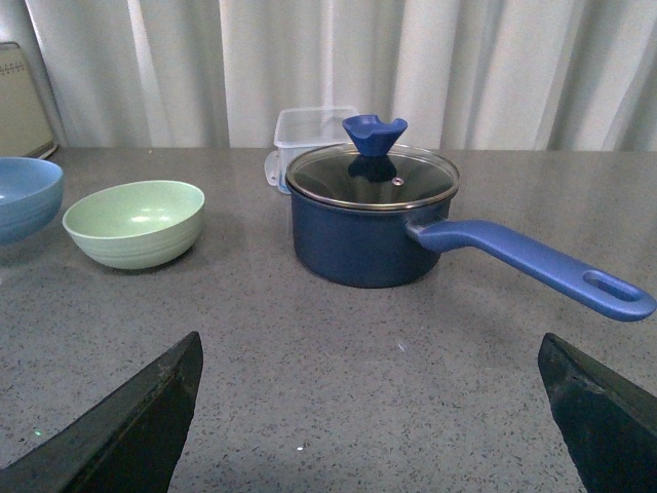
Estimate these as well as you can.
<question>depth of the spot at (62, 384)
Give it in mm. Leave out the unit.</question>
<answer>294</answer>
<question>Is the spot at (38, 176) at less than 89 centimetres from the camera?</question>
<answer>Yes</answer>
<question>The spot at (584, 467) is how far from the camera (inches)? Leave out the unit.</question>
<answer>3.3</answer>
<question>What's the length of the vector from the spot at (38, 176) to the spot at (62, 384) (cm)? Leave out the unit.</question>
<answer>28.5</answer>
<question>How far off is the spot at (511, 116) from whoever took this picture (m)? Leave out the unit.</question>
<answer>0.740</answer>
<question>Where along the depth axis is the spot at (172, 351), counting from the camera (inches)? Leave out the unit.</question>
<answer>3.5</answer>
